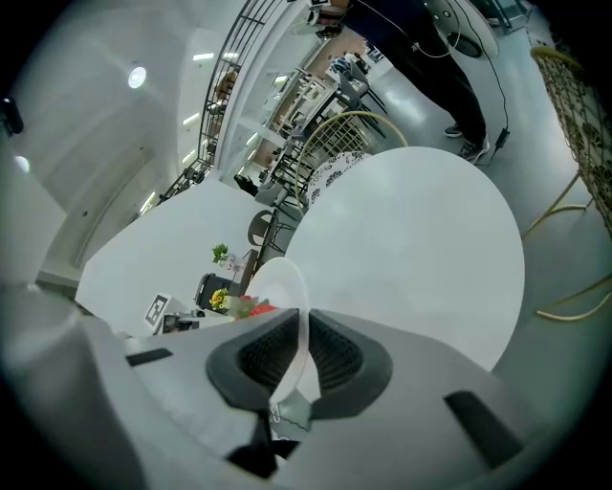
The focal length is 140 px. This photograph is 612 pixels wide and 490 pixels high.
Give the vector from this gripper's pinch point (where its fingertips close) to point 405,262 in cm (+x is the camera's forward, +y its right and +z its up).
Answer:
(5.2, 13.2, 2.7)

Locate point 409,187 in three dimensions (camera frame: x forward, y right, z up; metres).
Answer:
(0.191, 0.163, 0.085)

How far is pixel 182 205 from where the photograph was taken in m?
2.594

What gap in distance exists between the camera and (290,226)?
8.202ft

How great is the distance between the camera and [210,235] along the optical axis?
271.9cm

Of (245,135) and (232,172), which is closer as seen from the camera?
(245,135)

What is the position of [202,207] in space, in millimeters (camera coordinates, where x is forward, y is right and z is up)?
(2831, -2327, 778)

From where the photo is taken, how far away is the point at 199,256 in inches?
96.64

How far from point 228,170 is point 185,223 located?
4089mm

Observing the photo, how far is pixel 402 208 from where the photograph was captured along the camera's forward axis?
192 mm

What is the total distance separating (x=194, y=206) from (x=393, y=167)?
12.155 feet

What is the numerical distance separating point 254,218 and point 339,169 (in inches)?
70.12

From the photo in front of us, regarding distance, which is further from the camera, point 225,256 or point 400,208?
point 225,256

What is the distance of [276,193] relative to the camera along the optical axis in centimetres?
201.1

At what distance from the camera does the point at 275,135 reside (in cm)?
371.7

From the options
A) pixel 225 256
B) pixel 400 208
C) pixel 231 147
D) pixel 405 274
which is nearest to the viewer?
pixel 405 274

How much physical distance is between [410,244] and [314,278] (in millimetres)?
199

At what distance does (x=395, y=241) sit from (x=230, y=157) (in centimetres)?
652.5

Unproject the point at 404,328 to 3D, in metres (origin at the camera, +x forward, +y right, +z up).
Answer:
(0.126, 0.108, -0.095)

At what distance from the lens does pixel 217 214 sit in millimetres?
2962

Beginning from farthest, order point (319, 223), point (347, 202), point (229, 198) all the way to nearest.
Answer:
point (229, 198)
point (319, 223)
point (347, 202)

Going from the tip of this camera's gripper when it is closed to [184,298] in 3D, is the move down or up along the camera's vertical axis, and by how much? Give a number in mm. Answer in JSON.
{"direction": "down", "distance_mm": 957}

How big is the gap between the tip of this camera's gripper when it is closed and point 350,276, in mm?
145

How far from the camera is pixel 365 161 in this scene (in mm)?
315

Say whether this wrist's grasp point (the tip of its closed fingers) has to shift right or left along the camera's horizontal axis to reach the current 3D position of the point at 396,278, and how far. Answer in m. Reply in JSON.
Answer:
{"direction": "right", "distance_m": 0.121}

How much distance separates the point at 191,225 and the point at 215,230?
52.7 cm

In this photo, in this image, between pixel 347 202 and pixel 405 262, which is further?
pixel 347 202
